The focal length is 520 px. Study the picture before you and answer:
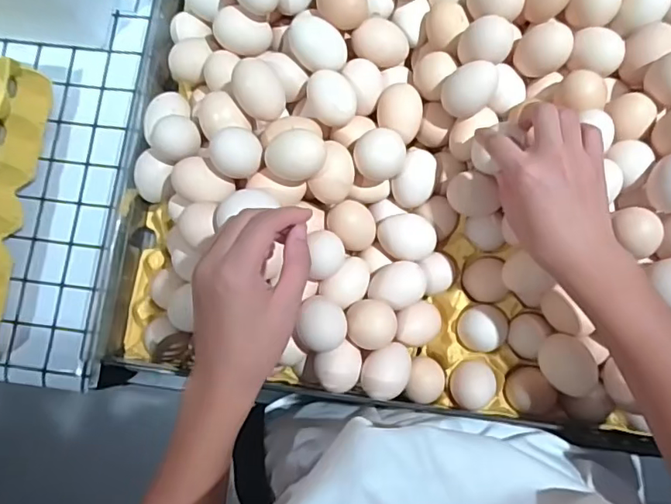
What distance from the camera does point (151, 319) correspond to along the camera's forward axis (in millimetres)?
514

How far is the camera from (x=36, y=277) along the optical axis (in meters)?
0.53

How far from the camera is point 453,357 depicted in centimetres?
47.7

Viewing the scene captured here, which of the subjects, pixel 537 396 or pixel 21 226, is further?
pixel 21 226

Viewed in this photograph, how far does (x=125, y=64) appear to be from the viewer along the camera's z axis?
56.4 centimetres

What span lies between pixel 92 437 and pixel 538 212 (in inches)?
54.44

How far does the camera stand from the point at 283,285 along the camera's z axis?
33.6 centimetres

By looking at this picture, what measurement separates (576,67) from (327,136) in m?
0.23

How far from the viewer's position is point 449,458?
311mm

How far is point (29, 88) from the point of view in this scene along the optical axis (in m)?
0.53

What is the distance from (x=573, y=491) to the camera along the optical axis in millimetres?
337

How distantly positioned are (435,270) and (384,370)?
10.6 cm

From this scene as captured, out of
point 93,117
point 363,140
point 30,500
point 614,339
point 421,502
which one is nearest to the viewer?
point 421,502

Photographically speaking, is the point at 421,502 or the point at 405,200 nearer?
the point at 421,502

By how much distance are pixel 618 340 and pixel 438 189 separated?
8.34 inches

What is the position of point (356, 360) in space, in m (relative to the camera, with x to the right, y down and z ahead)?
(0.018, 0.096, 0.465)

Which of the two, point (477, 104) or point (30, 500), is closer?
point (477, 104)

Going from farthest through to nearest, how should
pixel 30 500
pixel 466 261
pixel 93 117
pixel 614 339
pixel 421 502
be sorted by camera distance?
pixel 30 500, pixel 93 117, pixel 466 261, pixel 614 339, pixel 421 502

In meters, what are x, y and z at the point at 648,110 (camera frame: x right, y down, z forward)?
(0.265, -0.120, 0.443)

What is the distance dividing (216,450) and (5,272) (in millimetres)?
329

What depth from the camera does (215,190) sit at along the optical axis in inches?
18.00

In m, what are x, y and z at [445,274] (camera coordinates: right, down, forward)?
(0.103, 0.021, 0.490)
